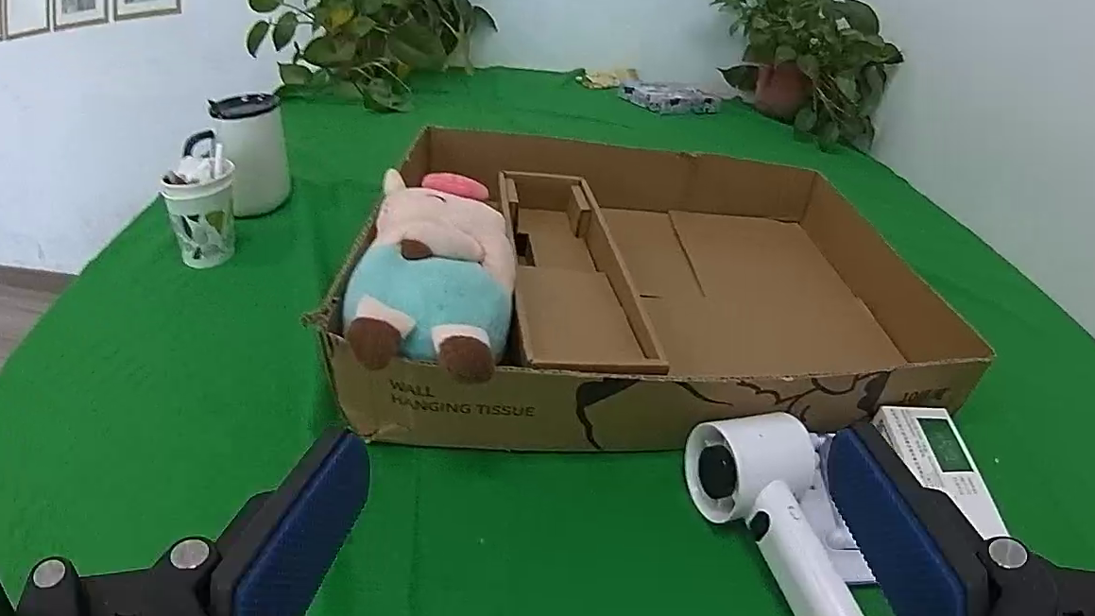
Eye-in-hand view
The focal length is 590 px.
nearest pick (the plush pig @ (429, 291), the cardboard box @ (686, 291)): plush pig
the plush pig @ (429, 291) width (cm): 10
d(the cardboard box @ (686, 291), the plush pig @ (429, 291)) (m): 0.28
